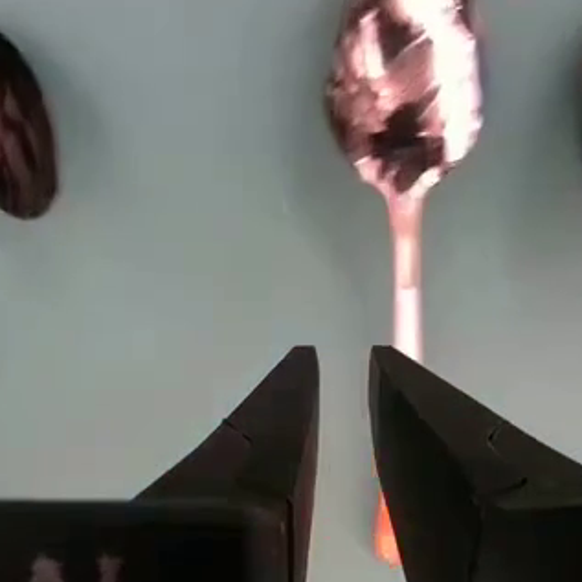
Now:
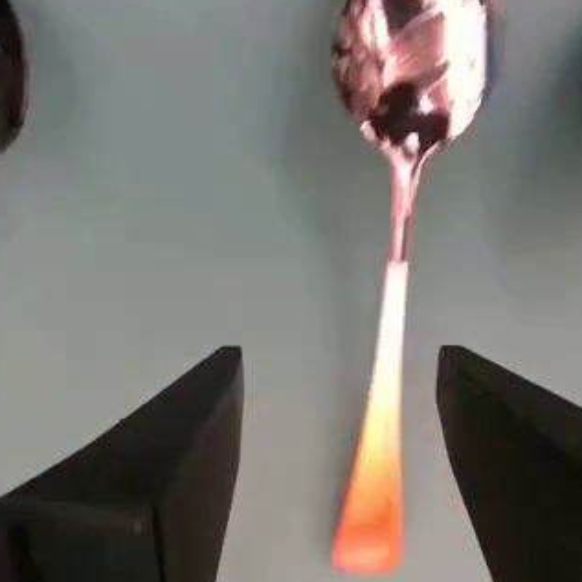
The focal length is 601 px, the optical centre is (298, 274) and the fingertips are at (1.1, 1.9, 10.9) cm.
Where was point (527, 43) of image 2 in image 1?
[524, 54]
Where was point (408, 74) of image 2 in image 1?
[404, 100]
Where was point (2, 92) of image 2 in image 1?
[39, 169]
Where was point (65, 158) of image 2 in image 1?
[101, 212]
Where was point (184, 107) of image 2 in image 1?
[198, 156]
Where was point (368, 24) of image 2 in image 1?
[360, 55]
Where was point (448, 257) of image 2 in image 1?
[458, 272]
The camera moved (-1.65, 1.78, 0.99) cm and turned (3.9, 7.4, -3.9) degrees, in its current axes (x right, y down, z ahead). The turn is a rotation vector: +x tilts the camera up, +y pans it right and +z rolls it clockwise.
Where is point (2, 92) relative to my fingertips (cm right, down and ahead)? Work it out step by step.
Match in image 1: (39, 169)
Lens distortion: small
With the camera's turn undone = (39, 169) rotated by (-3.9, -7.4, 3.9) degrees = (-48, 184)
Shift in y = 184 - 92 = 92 px
Pixels from centre = 184 - 274 = -90 px
Depth = (focal length * move down - pixels from centre * move ahead) / shift = (601 * 1.78 - (-90) * 0.99) / 92 = (1069.78 - (-89.1)) / 92 = 1158.88 / 92 = 12.6 cm
Right of the camera = (x - centre x) * depth / focal length = (2 - 298) * 12.6 / 601 = -6.2 cm
Down from the camera = (y - centre y) * depth / focal length = (92 - 274) * 12.6 / 601 = -3.8 cm
From the fingertips = (right, down, depth) - fingertips = (-6.2, -3.8, 12.6) - (1.1, 1.9, 10.9) = (-7.3, -5.7, 1.7) cm
Between the fingers? no
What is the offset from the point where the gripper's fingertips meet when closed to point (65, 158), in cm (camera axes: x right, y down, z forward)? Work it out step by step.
Match in image 1: (101, 212)
Lens distortion: small
With the camera's turn undone = (101, 212) rotated by (-3.9, -7.4, 3.9) degrees = (16, 234)
Shift in y = 234 - 158 = 76 px
Pixels from centre = 234 - 274 = -40 px
Depth = (focal length * move down - pixels from centre * move ahead) / shift = (601 * 1.78 - (-40) * 0.99) / 76 = (1069.78 - (-39.6)) / 76 = 1109.38 / 76 = 14.6 cm
Right of the camera = (x - centre x) * depth / focal length = (65 - 298) * 14.6 / 601 = -5.7 cm
Down from the camera = (y - centre y) * depth / focal length = (158 - 274) * 14.6 / 601 = -2.8 cm
From the fingertips = (right, down, depth) - fingertips = (-5.7, -2.8, 14.6) - (1.1, 1.9, 10.9) = (-6.8, -4.7, 3.7) cm
Between the fingers? no
